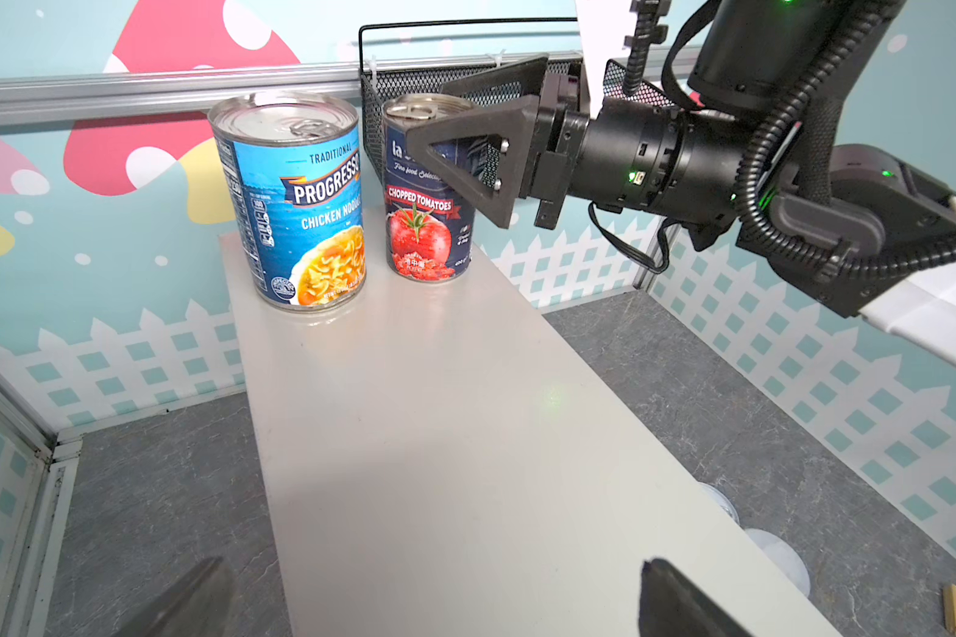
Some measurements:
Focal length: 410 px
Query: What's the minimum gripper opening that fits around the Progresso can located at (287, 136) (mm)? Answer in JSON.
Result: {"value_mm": 78}
